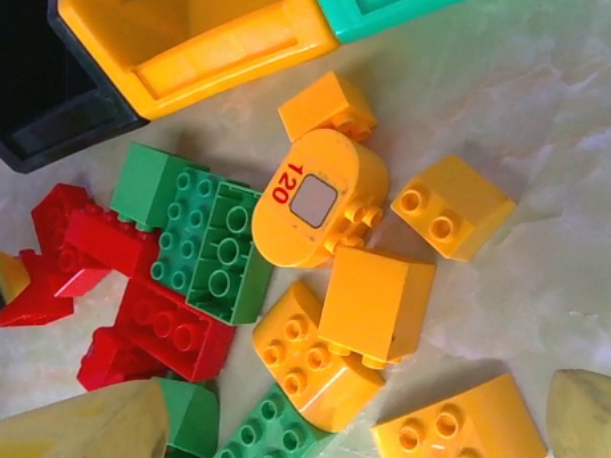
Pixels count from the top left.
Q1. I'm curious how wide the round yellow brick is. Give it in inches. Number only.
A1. 2

